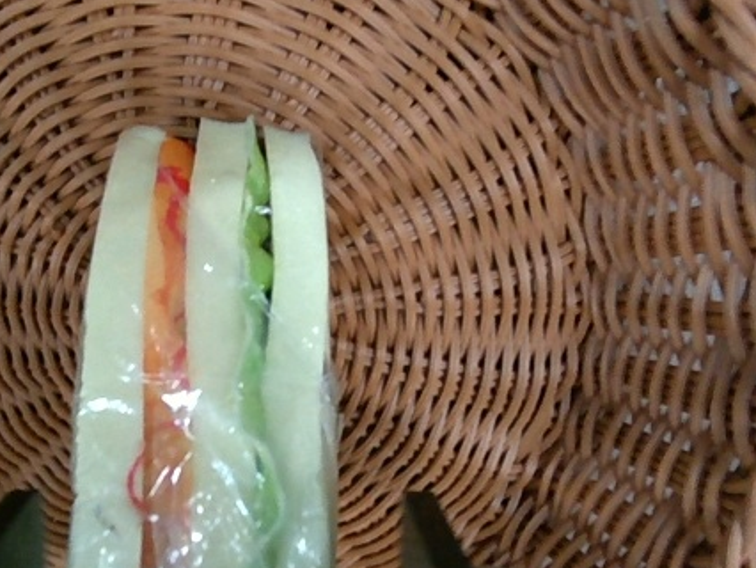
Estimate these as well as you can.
Prompt: Trimming one side off the image so that the sandwich at x=203, y=476 stays in, which side goes, the right or left?
Response: Right

Prompt: Panning which way, right or left, would bring the sandwich at x=203, y=476 through the centre of the view before it exits?
Response: Left

